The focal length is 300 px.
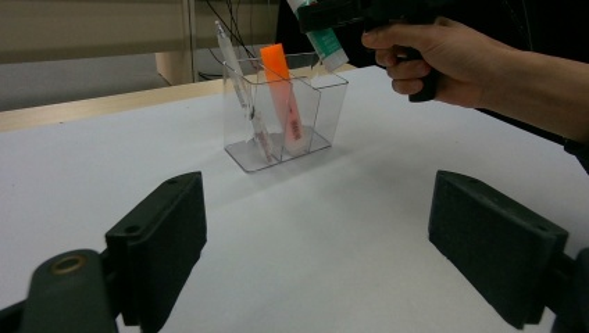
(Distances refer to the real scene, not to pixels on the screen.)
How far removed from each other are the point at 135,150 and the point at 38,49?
1409mm

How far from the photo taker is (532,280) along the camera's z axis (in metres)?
0.067

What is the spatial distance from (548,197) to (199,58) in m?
1.923

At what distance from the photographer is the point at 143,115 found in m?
0.389

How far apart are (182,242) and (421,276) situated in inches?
8.89

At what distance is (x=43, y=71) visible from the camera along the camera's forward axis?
1981mm

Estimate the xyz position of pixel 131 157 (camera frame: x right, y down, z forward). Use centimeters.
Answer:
(-17.3, -1.0, 31.9)

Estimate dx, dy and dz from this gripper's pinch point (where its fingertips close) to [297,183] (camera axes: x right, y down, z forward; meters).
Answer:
(-0.006, 0.011, 0.208)

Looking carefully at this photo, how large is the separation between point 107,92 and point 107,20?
62.7cm

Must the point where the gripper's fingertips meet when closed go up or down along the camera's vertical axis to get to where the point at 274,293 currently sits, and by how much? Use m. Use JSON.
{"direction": "down", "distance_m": 0.085}

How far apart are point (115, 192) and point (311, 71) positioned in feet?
0.812

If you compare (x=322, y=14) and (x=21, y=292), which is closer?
(x=21, y=292)

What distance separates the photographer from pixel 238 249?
0.245 m

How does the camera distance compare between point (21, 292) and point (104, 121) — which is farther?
point (104, 121)

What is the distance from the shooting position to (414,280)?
0.799 feet

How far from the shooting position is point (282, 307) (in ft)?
0.692

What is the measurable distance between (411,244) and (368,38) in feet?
0.630

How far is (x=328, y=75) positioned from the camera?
0.367 metres

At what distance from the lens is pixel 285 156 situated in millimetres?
339

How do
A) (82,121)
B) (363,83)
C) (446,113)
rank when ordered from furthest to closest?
(363,83)
(446,113)
(82,121)

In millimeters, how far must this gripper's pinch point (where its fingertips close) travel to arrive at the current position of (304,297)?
137

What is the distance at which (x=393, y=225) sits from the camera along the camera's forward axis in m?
0.292

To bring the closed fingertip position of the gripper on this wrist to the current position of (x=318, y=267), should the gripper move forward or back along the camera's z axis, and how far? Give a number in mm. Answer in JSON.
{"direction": "forward", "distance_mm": 128}

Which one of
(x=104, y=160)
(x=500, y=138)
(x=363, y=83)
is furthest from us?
(x=363, y=83)

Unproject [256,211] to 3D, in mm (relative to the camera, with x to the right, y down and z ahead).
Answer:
(-36, 42, 281)

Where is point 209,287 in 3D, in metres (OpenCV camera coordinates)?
(-0.061, 0.087, 0.215)

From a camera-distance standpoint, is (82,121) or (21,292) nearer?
(21,292)
